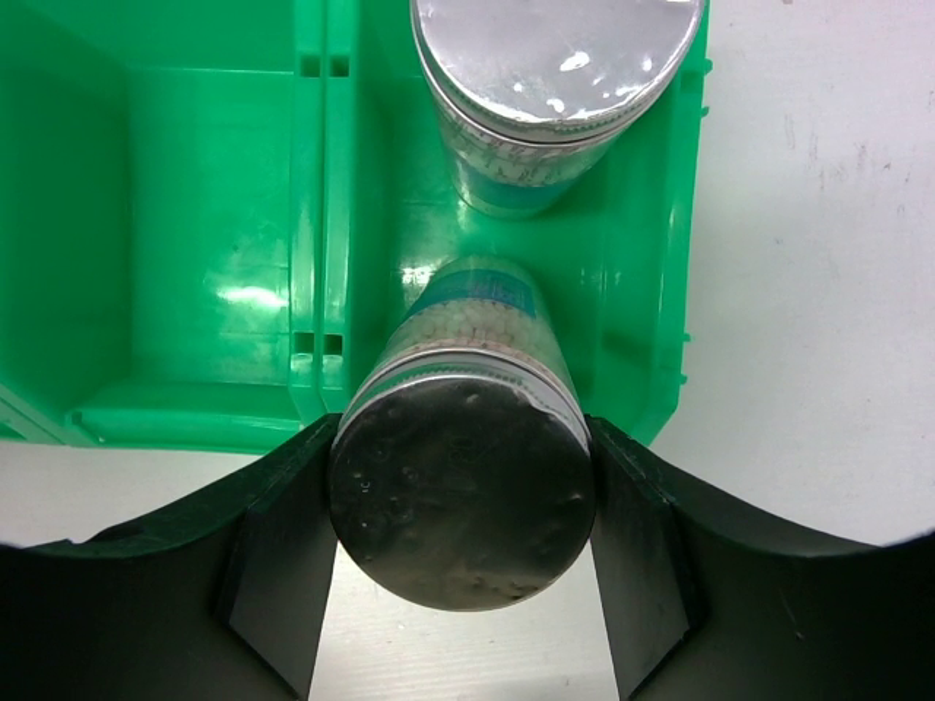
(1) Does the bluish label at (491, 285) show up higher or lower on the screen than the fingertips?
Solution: Higher
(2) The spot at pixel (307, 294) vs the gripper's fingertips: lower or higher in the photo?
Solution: Higher
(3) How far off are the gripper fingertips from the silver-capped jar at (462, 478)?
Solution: 3.6 centimetres
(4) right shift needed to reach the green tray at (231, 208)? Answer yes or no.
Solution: No
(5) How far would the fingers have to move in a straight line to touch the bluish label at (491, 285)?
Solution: 4.9 centimetres
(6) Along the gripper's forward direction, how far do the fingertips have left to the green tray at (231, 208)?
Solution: 13.7 centimetres
